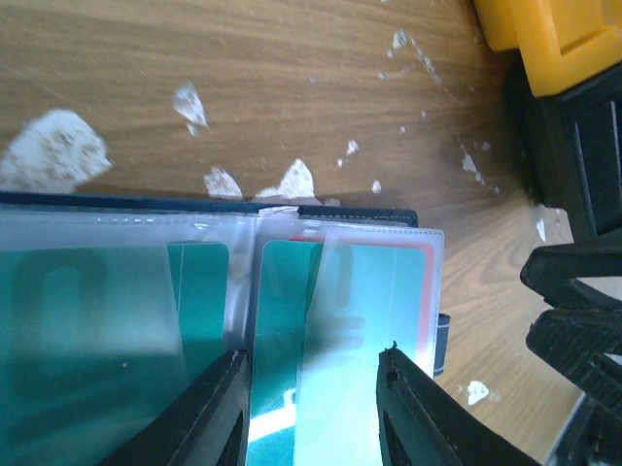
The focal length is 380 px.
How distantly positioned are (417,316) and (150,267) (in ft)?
0.265

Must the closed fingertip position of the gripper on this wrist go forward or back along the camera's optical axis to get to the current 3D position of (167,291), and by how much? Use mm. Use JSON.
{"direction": "back", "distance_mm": 17}

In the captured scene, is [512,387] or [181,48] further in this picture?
[512,387]

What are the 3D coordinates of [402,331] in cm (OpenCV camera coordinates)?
(2.9, 2.9, 11.7)

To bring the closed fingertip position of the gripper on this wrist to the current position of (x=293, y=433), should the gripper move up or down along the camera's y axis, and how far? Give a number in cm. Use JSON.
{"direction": "down", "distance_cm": 1.8}

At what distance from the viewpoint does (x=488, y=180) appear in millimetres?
189

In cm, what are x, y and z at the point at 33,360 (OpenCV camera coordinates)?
(-4.8, 2.2, 6.6)

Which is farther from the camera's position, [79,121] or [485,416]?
[485,416]

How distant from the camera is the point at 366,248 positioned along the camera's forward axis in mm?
107

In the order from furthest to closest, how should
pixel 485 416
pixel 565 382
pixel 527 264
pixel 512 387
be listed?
pixel 565 382
pixel 512 387
pixel 485 416
pixel 527 264

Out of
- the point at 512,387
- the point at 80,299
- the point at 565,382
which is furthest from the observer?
the point at 565,382

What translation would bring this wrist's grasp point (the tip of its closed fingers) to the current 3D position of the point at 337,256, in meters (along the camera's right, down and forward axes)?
(0.007, -0.029, 0.008)

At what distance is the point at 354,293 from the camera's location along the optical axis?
0.106m

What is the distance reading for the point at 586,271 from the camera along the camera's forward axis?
0.121 metres

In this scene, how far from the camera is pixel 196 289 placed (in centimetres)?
8.3

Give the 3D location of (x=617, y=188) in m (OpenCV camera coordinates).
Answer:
(0.156, -0.025, 0.191)

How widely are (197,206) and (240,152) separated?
0.018 meters

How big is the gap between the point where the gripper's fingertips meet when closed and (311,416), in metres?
0.017

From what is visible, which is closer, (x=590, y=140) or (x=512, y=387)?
(x=590, y=140)

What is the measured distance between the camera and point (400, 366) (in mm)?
80

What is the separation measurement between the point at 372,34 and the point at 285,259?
80mm

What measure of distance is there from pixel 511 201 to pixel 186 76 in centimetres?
19.1

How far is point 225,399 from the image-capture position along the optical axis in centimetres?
7.5

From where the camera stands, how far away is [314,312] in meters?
0.101

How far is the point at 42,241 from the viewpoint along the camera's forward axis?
6.5 centimetres

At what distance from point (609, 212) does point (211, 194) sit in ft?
0.704

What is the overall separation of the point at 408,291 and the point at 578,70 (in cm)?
10.8
